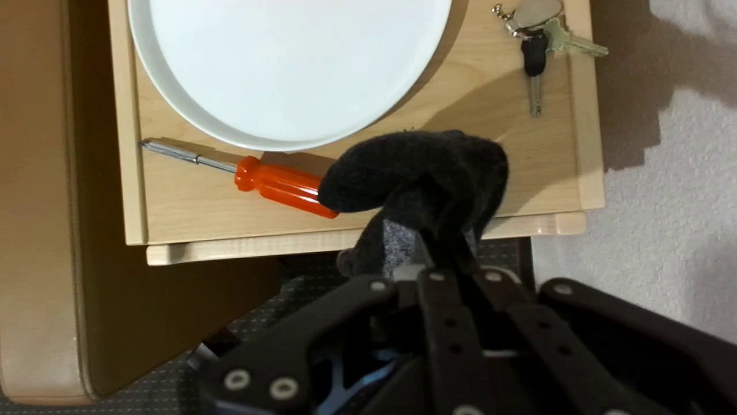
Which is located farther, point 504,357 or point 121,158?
point 121,158

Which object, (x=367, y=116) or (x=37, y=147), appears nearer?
(x=367, y=116)

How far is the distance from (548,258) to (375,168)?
2.507 ft

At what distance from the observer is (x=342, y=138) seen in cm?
32.4

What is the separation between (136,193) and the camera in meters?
0.363

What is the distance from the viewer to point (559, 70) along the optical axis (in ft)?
1.062

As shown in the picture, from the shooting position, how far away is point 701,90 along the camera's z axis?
0.366 meters

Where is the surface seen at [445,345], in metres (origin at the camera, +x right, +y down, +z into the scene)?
(0.016, 0.029, 0.090)

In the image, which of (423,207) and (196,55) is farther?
(196,55)

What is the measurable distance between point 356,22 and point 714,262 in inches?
14.43

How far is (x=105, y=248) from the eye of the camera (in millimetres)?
452

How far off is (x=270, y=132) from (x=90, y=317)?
281 millimetres

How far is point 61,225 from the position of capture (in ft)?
1.387

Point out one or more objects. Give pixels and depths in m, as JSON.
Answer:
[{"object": "round white plate", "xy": [288, 66], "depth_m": 0.341}, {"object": "orange-handled screwdriver", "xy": [254, 176], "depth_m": 0.321}, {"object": "sock", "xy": [415, 173], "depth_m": 0.152}, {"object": "nightstand", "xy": [195, 215], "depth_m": 0.356}]

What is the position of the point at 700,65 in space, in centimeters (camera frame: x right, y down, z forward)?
(28.4, -12.4, 36.2)

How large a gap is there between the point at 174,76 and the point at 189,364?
1.020 metres

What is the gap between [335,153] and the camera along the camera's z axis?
342 millimetres

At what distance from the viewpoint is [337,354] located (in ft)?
0.332
